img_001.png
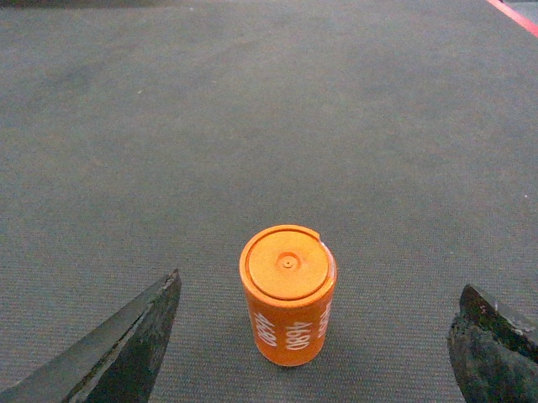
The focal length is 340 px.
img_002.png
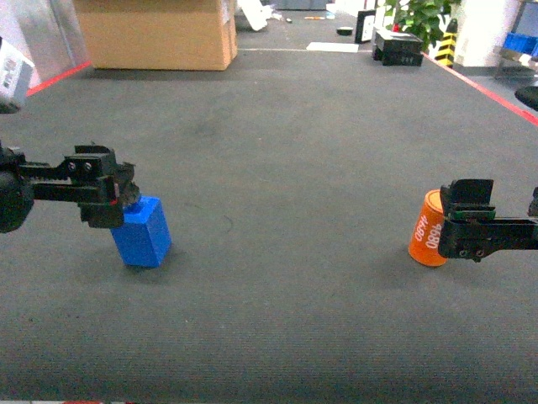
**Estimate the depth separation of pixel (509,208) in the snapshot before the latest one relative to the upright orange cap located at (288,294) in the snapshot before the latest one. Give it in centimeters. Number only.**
14.3

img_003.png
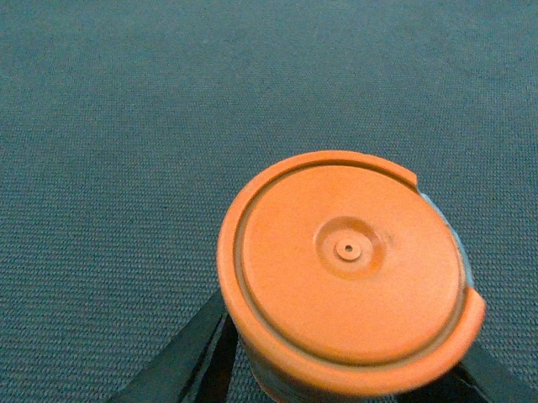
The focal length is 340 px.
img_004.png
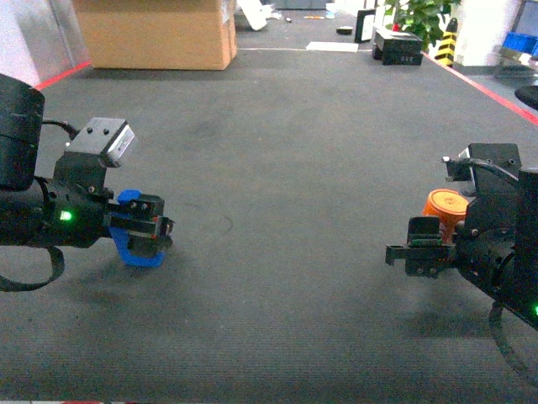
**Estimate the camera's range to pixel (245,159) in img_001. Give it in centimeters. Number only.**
34.7

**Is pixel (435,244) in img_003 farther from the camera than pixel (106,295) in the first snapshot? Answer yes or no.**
No.

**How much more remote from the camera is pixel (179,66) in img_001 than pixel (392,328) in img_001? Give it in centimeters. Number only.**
31.6

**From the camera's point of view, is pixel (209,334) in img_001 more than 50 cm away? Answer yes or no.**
No.

